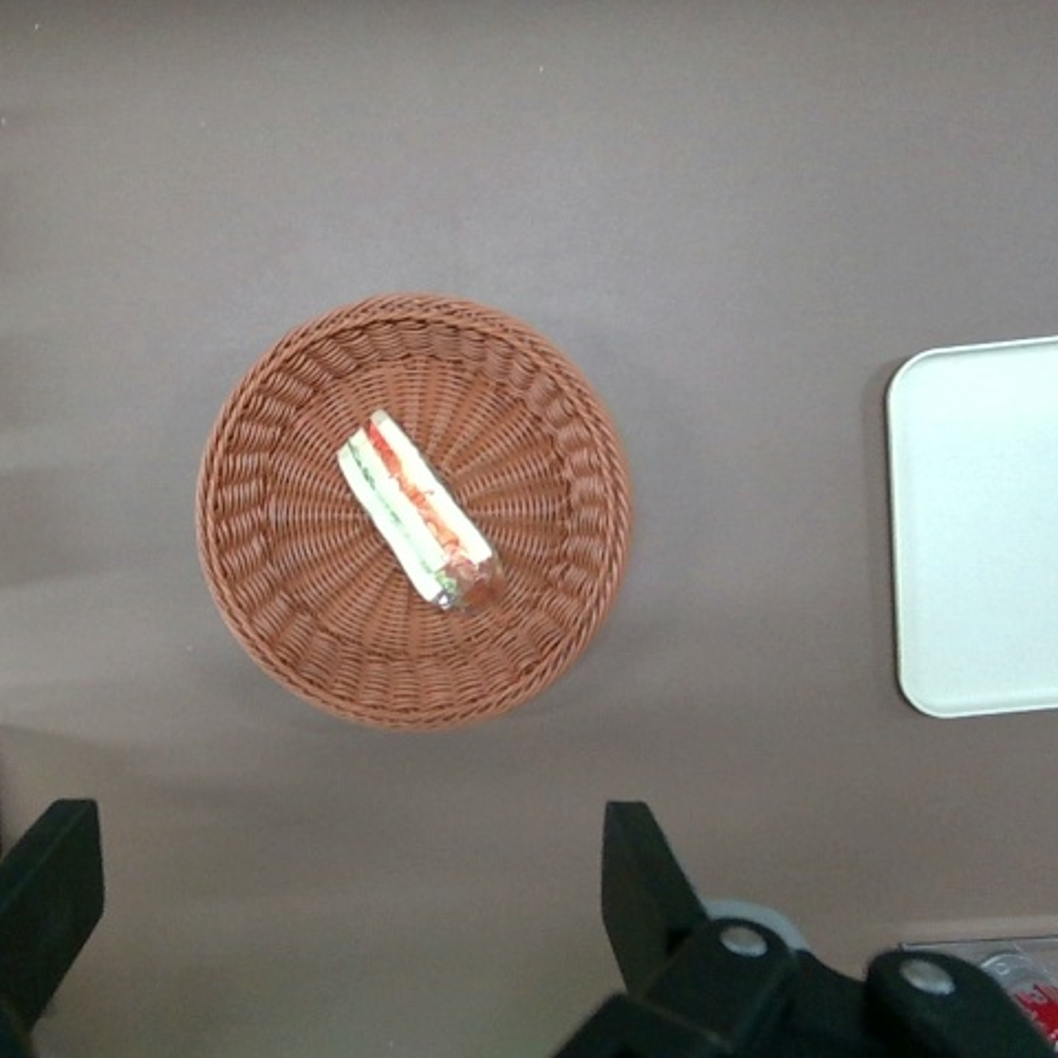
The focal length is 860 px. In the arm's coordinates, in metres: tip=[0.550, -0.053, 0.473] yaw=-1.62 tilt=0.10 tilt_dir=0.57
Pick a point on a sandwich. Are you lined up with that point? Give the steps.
Sandwich: pixel (419, 510)
Where the gripper would land: (435, 573)
Gap right in the picture ≈ -0.009 m
Gap up in the picture ≈ 0.039 m
Picture right, in the arm's axes = (cos(yaw), sin(yaw)) = (cos(-1.62), sin(-1.62)) = (-0.049, -0.999)
Picture up, in the arm's axes = (-sin(yaw), cos(yaw)) = (0.999, -0.049)
Move = gap right * picture right + gap up * picture up = -0.009 * (-0.049, -0.999) + 0.039 * (0.999, -0.049) = (0.039, 0.007) m
New position = tip + move = (0.550, -0.053) + (0.039, 0.007) = (0.589, -0.046) m
Length of the move = sqrt(0.039^2 + 0.007^2) = 0.040 m
Lined up (within 0.02 m)? 0.040 >= 0.02, so no
